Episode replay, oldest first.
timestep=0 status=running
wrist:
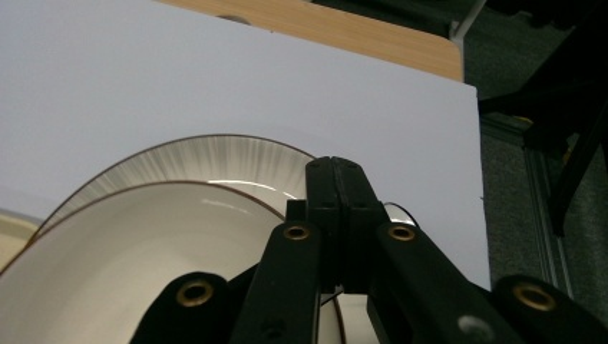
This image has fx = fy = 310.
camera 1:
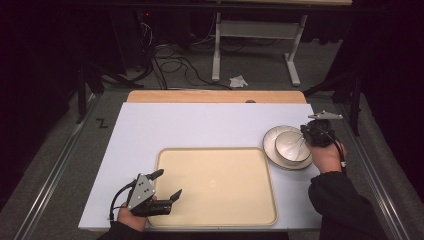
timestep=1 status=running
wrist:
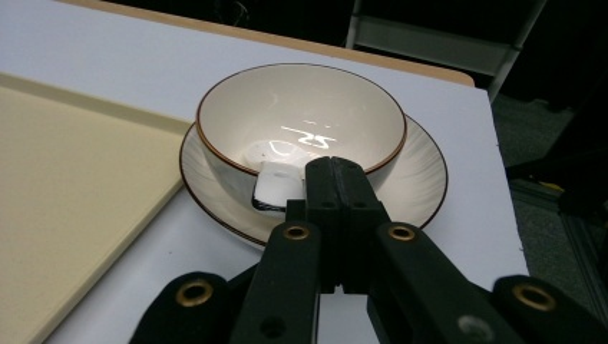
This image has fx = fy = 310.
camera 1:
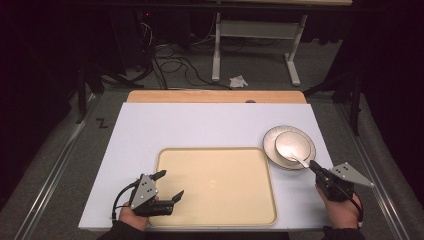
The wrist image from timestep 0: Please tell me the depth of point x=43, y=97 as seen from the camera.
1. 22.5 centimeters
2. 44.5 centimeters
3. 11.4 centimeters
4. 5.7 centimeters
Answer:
1
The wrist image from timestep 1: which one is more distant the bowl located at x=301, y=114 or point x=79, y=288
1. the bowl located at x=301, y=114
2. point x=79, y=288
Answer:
1
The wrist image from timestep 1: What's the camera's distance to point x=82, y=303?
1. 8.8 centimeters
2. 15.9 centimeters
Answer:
2
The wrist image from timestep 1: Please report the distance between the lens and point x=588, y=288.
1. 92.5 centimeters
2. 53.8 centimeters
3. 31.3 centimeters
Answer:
1
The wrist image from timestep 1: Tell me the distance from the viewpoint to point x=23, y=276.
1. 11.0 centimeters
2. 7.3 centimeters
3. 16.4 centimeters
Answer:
3
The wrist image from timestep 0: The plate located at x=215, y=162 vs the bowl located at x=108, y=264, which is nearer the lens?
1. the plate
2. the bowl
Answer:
2
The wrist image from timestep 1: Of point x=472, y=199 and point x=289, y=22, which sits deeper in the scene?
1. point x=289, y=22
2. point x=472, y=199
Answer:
1
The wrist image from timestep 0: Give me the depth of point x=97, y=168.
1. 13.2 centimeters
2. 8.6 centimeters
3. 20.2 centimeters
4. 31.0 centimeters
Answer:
3
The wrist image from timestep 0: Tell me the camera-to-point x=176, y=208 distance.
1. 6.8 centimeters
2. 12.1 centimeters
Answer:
2
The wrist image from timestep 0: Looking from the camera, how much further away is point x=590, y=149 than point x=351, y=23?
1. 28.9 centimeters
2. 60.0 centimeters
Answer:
2
